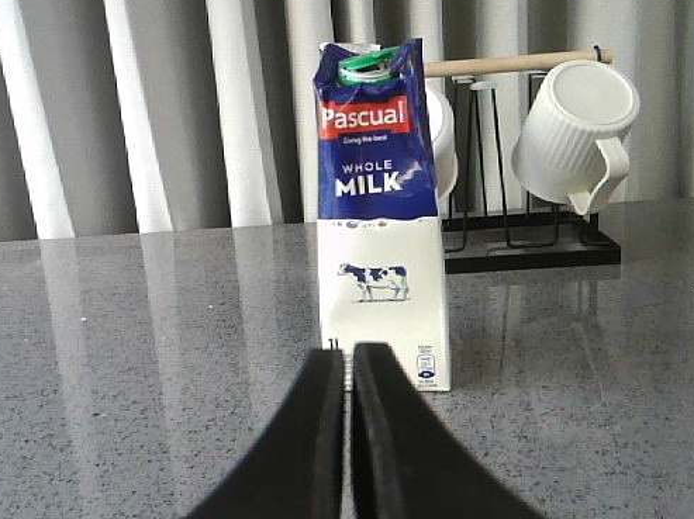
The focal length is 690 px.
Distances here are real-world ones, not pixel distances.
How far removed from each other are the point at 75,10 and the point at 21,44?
68mm

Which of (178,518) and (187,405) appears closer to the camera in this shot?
(178,518)

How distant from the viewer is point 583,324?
487 mm

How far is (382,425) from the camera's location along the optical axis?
0.288 ft

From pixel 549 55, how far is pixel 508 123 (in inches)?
6.04

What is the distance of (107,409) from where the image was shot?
1.408ft

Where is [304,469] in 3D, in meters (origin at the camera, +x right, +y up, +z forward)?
(-0.005, -0.023, 0.078)

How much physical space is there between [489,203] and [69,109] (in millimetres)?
486

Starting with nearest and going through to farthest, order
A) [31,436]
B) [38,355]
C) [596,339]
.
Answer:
[31,436]
[596,339]
[38,355]

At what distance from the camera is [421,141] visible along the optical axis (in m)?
0.37

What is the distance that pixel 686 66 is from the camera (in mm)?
769

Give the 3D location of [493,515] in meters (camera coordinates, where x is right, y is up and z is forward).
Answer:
(0.014, -0.025, 0.069)

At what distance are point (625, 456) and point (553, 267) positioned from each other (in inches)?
10.53

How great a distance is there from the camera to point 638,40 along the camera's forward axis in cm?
71.9

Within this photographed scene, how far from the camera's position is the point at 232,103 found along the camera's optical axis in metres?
0.75

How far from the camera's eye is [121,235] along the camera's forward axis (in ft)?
2.63

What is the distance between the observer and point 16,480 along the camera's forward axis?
0.37 m

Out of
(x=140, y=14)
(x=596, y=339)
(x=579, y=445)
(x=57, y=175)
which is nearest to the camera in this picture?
(x=579, y=445)

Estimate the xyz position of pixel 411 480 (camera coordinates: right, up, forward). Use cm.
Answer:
(0.7, -2.3, 7.5)

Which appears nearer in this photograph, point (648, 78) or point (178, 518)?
point (178, 518)

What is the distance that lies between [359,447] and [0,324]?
0.55 metres

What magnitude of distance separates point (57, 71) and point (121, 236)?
0.636 ft

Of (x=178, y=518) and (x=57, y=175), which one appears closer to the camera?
(x=178, y=518)
